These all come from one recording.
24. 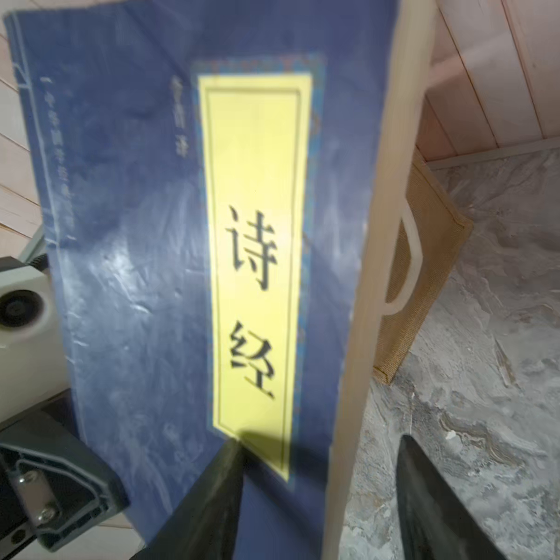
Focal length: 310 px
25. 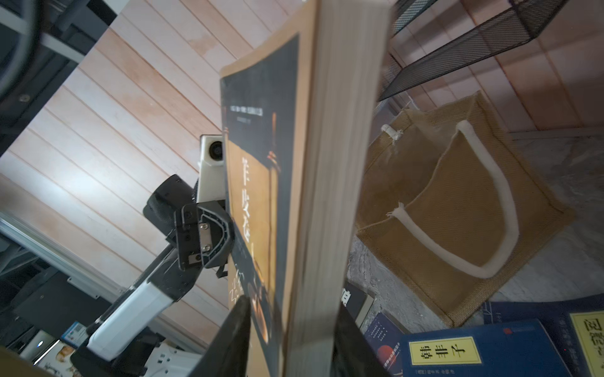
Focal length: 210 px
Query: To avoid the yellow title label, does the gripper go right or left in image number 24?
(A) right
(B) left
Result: A
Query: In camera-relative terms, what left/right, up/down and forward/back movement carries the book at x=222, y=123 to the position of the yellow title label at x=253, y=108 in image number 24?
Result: Right 0.3 in, then up 0.0 in, then back 0.2 in.
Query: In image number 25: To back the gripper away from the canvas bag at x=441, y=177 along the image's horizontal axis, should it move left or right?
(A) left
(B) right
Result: A
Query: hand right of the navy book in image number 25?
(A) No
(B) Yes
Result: A
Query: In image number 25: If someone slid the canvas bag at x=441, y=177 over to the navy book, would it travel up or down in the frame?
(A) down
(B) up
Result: A
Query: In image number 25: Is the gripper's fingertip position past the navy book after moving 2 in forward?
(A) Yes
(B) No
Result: B
